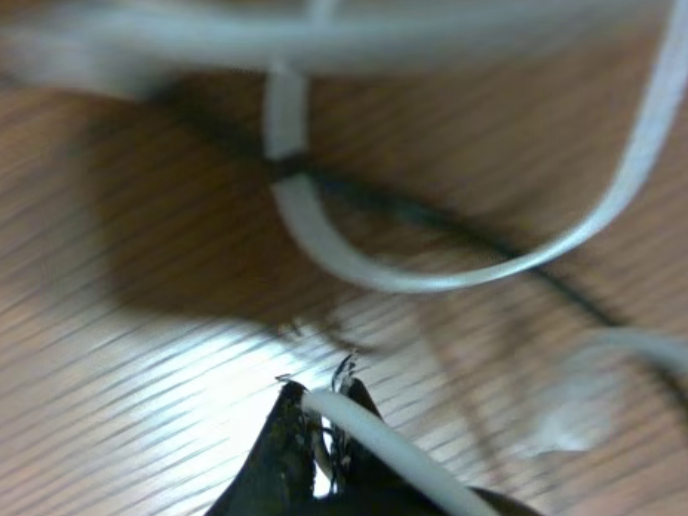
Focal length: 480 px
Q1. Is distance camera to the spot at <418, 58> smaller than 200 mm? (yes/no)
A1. yes

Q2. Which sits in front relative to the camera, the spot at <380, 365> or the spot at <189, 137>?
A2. spot at <189, 137>

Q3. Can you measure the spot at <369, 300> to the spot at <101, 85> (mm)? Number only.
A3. 76

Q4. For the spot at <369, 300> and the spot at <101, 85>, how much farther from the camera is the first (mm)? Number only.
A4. 23

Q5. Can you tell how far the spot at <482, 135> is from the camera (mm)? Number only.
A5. 113

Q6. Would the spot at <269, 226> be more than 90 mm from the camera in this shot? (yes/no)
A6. yes

